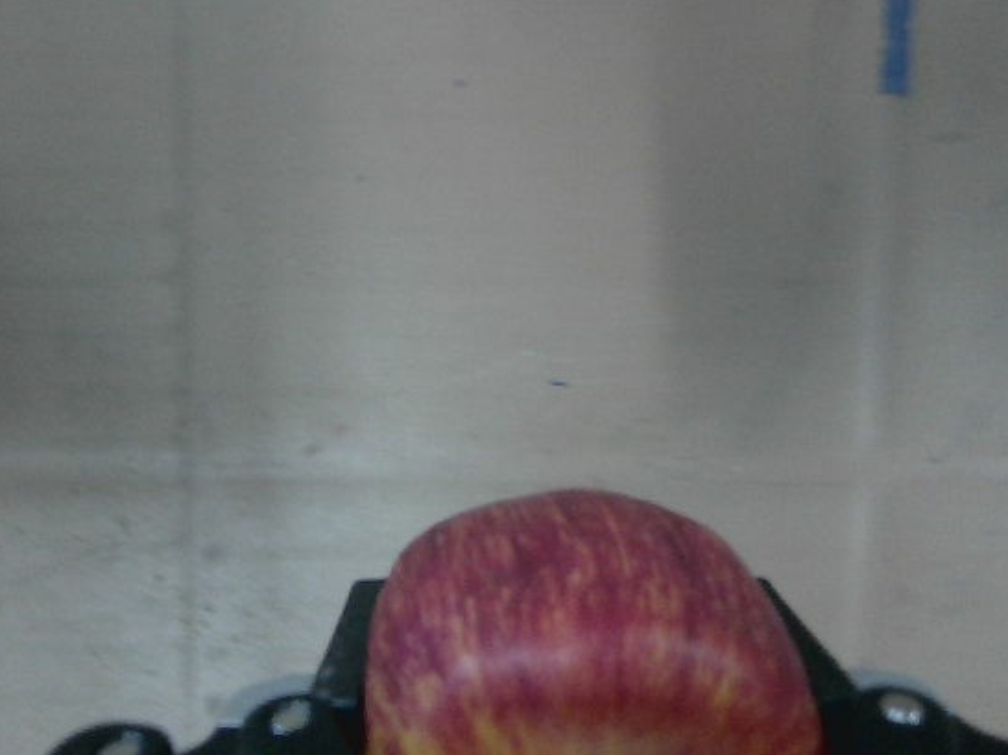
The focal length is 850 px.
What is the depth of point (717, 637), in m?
0.111
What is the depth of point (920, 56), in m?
0.300
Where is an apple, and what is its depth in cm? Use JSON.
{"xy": [564, 621], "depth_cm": 11.0}
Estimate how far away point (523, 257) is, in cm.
30.6
